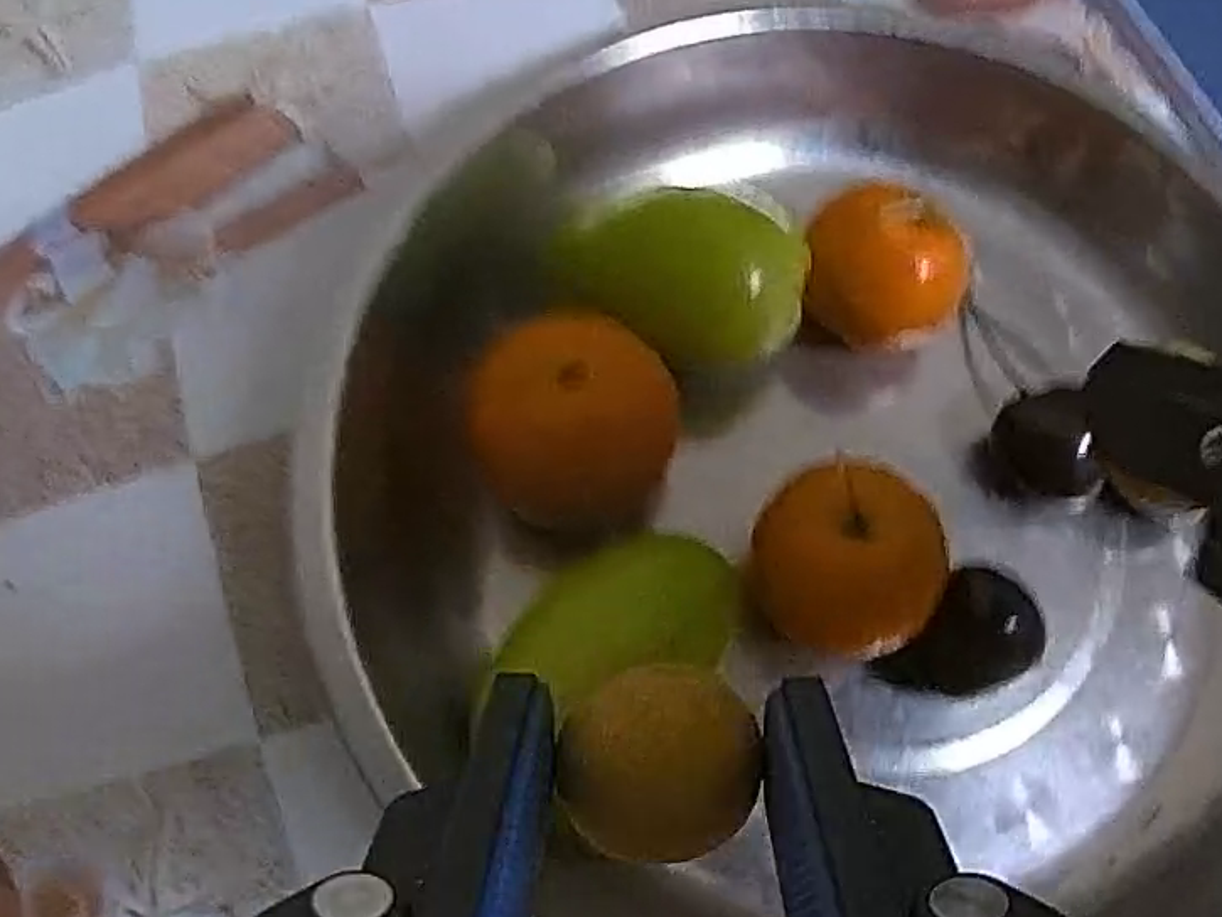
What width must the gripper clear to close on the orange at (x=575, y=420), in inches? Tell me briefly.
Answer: For the orange at (x=575, y=420), the width is 1.5 inches.
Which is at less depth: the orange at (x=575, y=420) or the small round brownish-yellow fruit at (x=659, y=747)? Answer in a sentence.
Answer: Between the orange at (x=575, y=420) and the small round brownish-yellow fruit at (x=659, y=747), the one more in the foreground is the small round brownish-yellow fruit.
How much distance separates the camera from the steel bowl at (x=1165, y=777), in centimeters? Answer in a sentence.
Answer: Along the camera's viewing axis, the steel bowl at (x=1165, y=777) is 19.4 centimeters out.
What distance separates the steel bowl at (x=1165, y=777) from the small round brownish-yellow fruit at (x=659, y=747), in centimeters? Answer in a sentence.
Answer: From the steel bowl at (x=1165, y=777) to the small round brownish-yellow fruit at (x=659, y=747) it is 14.0 centimeters.
